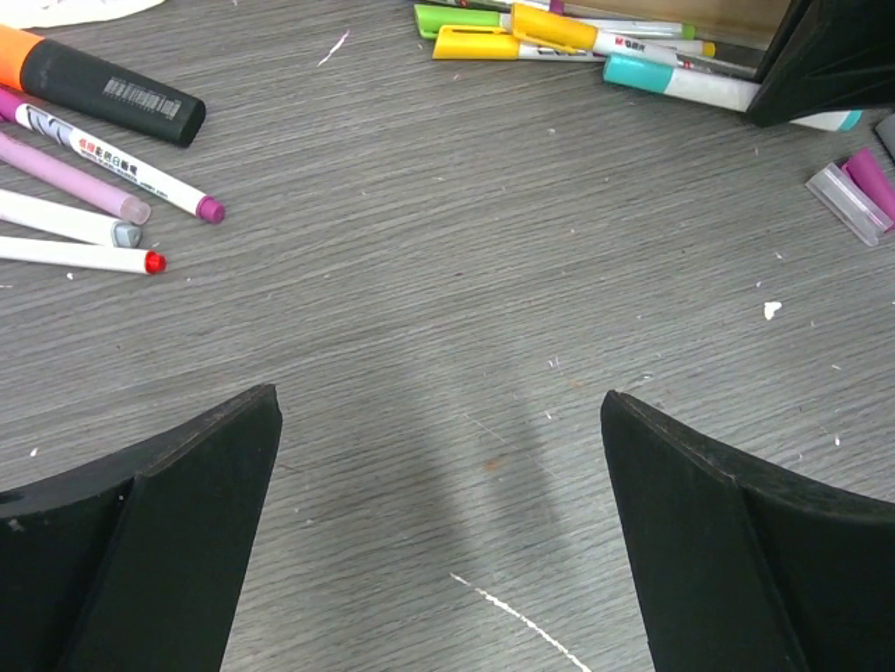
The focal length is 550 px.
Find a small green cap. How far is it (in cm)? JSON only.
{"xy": [430, 28], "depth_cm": 26.6}
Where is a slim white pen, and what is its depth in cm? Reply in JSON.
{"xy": [70, 223], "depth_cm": 22.6}
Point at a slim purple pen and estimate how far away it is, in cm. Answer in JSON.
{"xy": [32, 161], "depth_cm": 23.0}
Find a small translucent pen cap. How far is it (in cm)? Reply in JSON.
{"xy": [831, 185], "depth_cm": 25.6}
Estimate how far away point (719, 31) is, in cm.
27.9
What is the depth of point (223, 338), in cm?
22.7
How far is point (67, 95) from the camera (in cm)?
23.7
